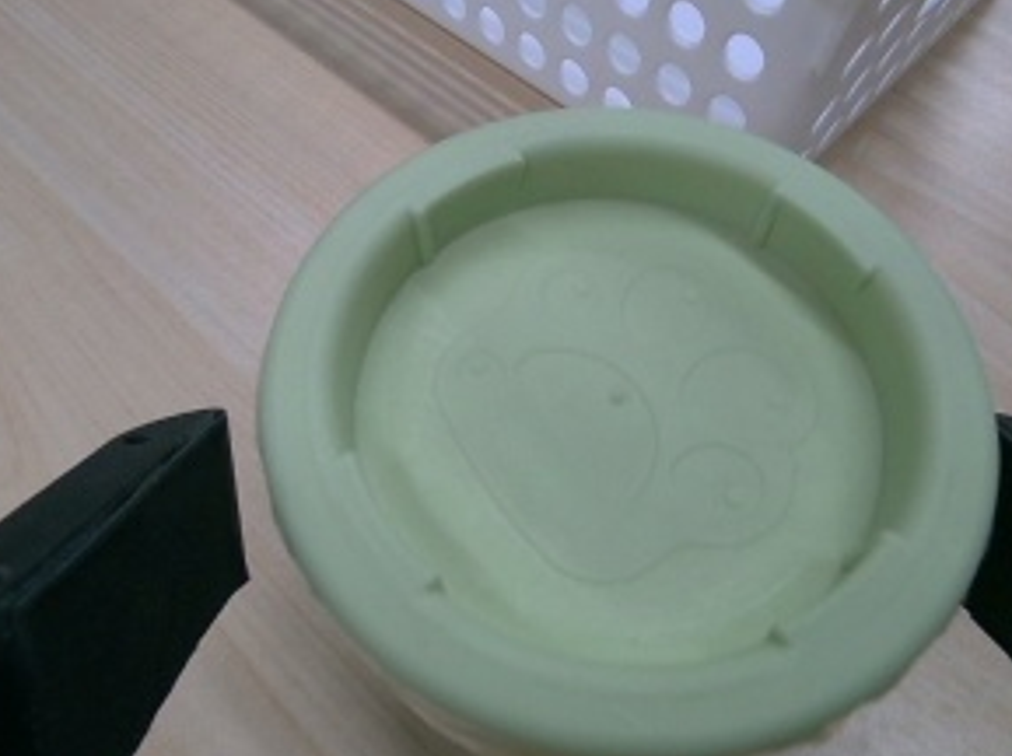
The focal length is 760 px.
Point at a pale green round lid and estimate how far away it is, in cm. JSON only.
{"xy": [628, 425], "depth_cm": 8.8}
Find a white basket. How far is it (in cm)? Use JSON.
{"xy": [765, 47], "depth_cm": 14.3}
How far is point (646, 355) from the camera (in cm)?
8.3
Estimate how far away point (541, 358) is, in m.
0.10
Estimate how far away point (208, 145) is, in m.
0.20
